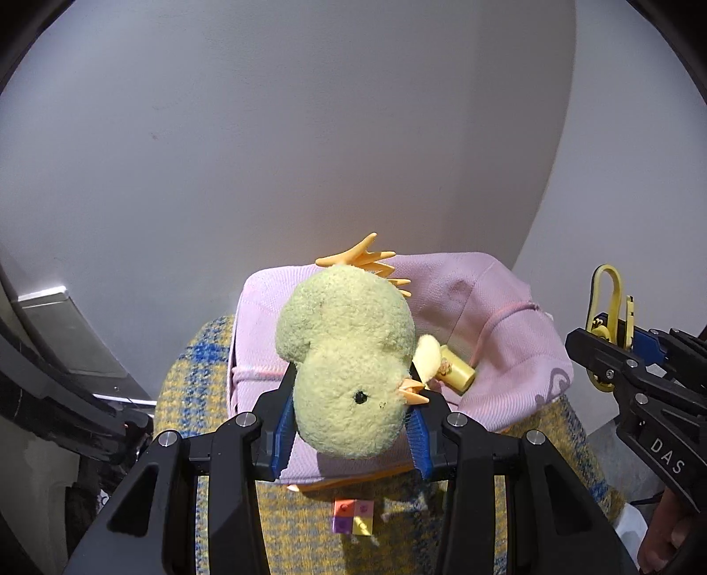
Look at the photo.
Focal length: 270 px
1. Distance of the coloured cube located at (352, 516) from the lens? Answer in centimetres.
20.3
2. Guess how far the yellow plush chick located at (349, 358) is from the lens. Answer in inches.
3.5
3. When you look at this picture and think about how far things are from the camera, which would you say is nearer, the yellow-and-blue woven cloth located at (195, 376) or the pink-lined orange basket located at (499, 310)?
pink-lined orange basket
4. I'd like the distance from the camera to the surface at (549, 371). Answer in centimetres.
19.7
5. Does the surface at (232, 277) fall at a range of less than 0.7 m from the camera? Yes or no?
yes
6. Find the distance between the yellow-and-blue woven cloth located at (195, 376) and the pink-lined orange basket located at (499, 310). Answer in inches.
15.0
